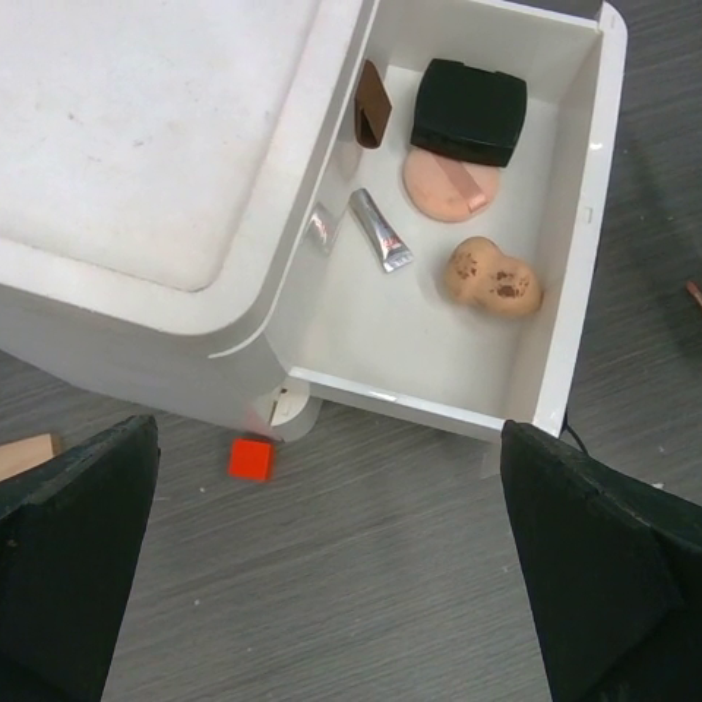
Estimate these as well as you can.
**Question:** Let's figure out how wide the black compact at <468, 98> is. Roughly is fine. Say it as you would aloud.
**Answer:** six centimetres

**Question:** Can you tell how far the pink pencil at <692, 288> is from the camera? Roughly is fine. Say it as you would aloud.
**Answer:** forty-six centimetres

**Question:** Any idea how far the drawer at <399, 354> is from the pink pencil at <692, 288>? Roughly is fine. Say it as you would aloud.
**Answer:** twenty-four centimetres

